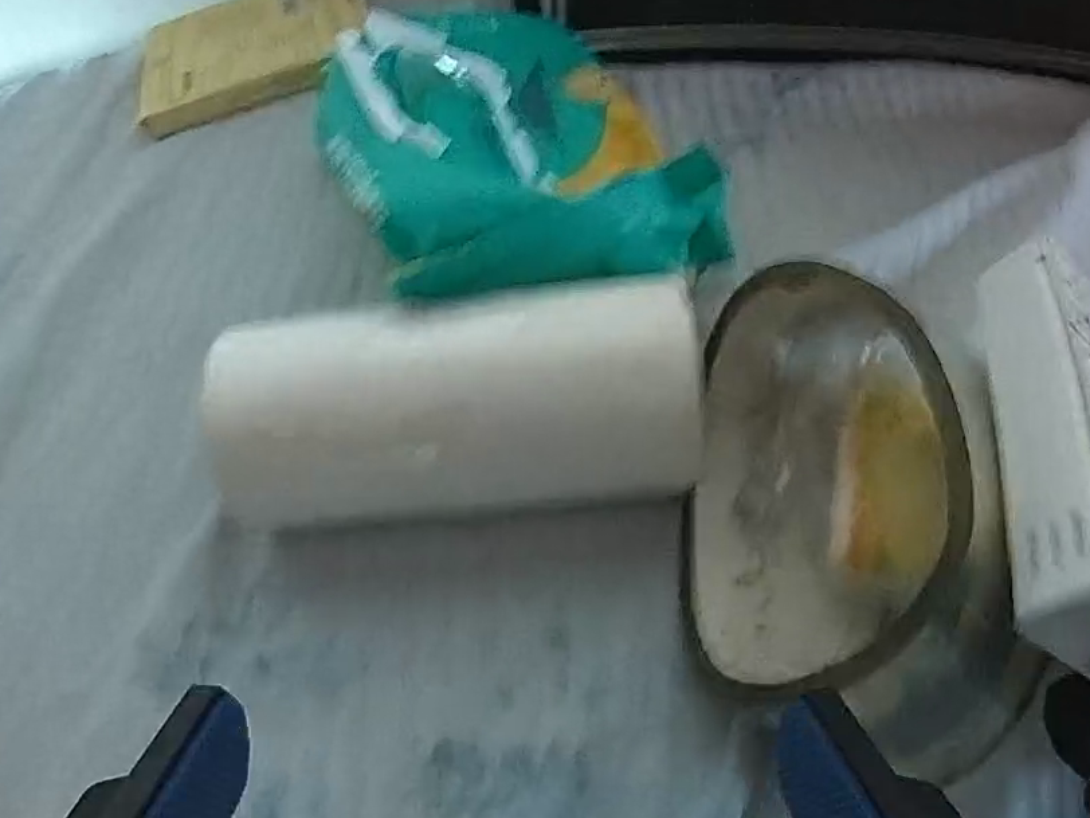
[request] Ignore everything else; how wide is the white roll in mm?
[reply] ~44 millimetres
[request] From where this photo was taken, how far away is the white roll in mm?
[reply] ~161 millimetres
[request] Report the longest visible dimension of the white roll. I need it in mm.
[reply] ~101 millimetres
